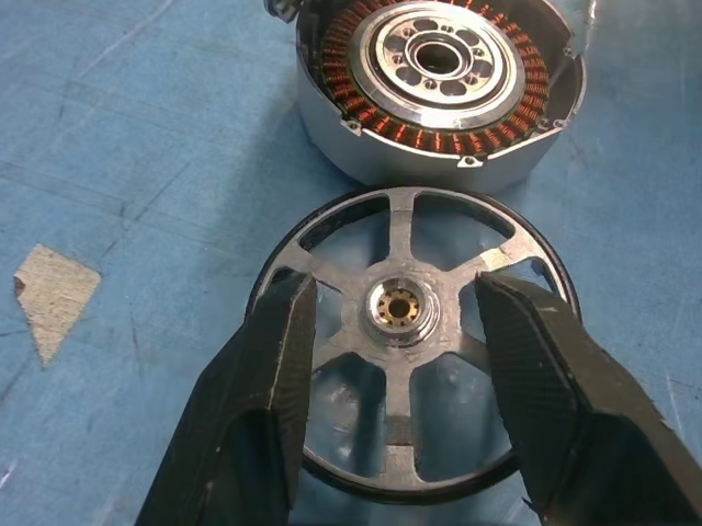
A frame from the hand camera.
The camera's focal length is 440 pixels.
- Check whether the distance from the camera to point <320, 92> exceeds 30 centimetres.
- nope
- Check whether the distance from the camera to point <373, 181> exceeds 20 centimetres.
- nope
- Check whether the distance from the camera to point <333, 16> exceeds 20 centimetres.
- nope
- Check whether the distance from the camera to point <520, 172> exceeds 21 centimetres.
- nope
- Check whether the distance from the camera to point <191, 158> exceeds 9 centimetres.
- yep
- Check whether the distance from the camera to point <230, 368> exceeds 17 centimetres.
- nope
